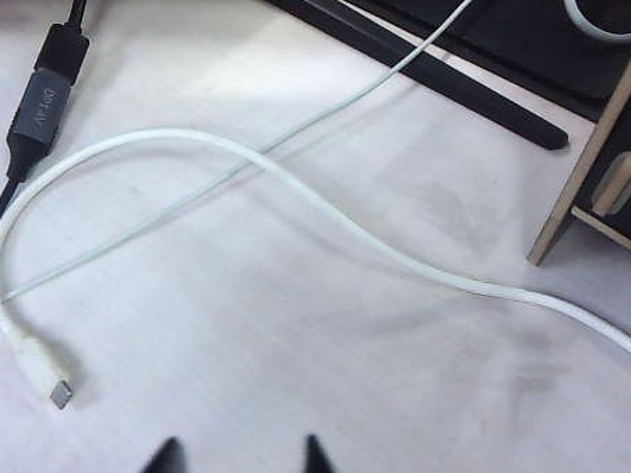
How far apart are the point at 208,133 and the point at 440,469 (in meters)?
0.17

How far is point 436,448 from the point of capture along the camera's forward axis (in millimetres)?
232

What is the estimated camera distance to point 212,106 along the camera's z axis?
12.81 inches

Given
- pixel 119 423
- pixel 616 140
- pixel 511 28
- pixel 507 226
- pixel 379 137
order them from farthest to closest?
pixel 511 28 → pixel 379 137 → pixel 507 226 → pixel 119 423 → pixel 616 140

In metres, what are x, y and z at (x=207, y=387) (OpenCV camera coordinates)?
(-0.041, 0.057, 0.244)

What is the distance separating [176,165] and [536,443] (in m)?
0.19

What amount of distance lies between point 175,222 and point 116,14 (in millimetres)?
157

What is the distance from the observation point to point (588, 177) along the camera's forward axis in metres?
0.22

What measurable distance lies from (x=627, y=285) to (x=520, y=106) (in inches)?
3.92

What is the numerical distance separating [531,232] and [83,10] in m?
0.26

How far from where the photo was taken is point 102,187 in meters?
0.30

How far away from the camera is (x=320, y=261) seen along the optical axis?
27.4 cm

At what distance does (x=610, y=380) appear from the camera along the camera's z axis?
9.66 inches

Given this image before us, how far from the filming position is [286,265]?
273 millimetres

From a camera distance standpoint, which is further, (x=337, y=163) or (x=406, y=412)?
(x=337, y=163)

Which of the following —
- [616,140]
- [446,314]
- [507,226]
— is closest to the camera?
[616,140]

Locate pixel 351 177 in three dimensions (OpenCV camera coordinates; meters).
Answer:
(0.017, -0.028, 0.299)

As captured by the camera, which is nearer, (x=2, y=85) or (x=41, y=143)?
(x=41, y=143)

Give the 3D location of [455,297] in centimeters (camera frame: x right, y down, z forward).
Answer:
(5.8, 2.5, 26.4)

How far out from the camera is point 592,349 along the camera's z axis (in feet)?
0.83

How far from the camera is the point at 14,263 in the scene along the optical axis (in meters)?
0.27

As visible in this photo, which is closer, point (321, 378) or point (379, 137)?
point (321, 378)

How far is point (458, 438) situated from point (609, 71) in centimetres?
21.2
